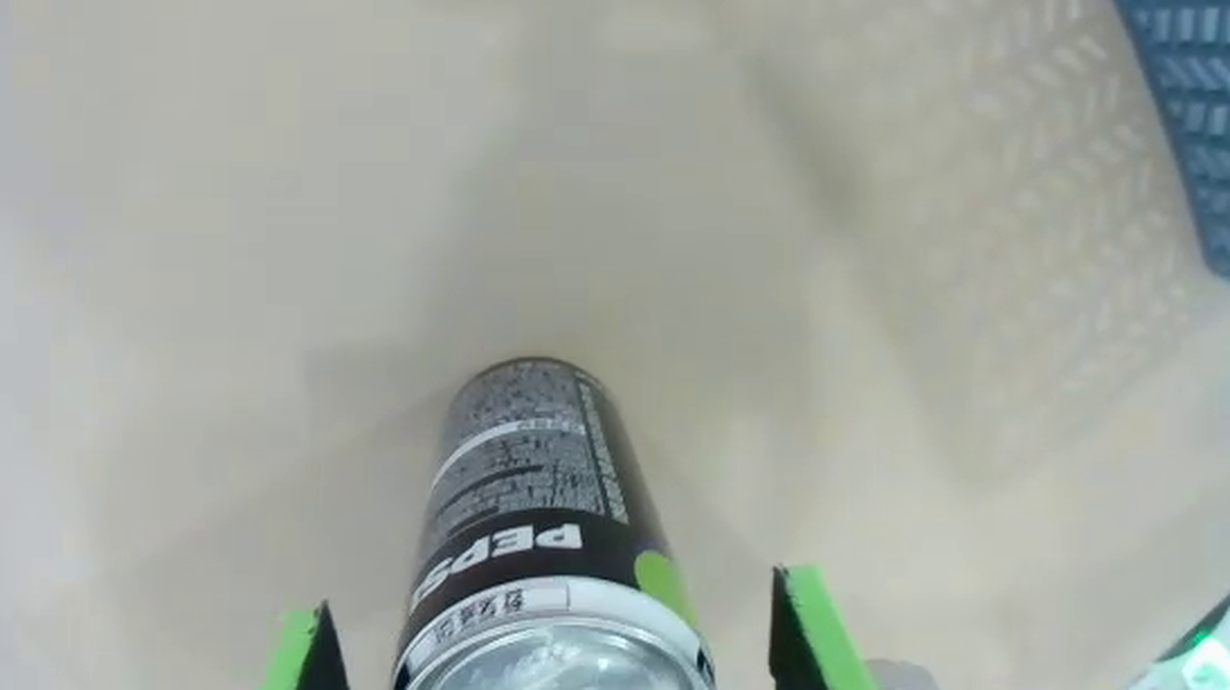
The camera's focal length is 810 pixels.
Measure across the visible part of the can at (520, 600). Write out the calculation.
Actual size ≈ 4.5 cm
Edges: (410, 600), (686, 600)
Size in pixels = 686 − 410 = 276 px
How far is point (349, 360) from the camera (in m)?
0.243
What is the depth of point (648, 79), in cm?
22.1
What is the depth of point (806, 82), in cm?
22.2
